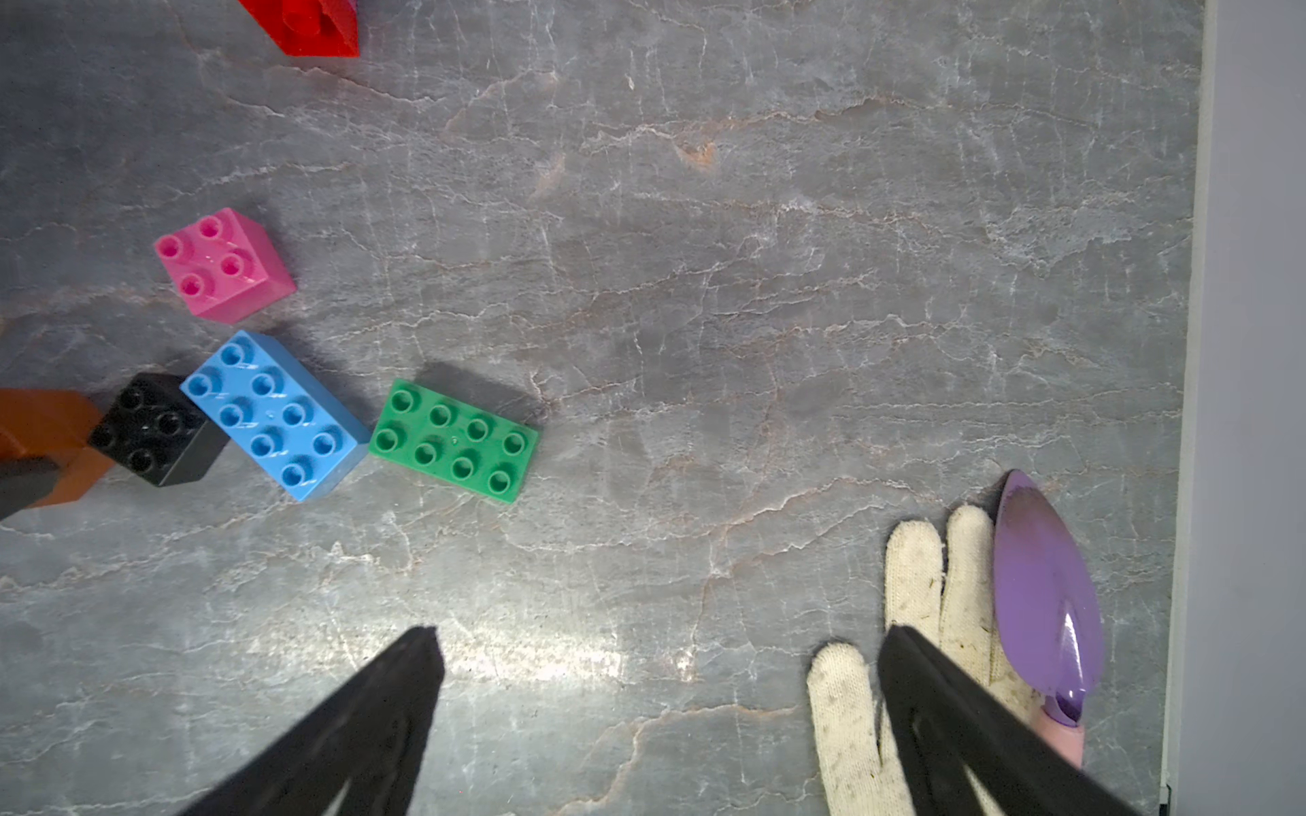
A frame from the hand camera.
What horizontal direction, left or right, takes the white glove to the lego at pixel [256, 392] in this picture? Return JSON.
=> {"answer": "left"}
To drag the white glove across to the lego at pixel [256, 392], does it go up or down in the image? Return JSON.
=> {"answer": "up"}
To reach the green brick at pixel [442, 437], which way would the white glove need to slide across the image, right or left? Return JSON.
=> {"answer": "left"}
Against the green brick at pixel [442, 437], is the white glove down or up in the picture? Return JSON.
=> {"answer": "down"}
